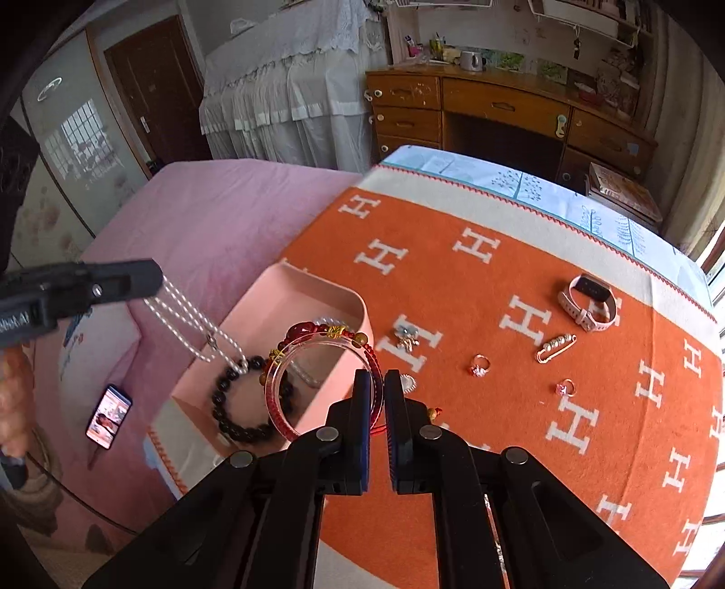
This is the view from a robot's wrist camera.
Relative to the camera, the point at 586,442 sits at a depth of 6.7 inches.
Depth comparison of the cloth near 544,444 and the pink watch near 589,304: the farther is the pink watch.
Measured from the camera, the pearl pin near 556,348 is 8.9 inches away.
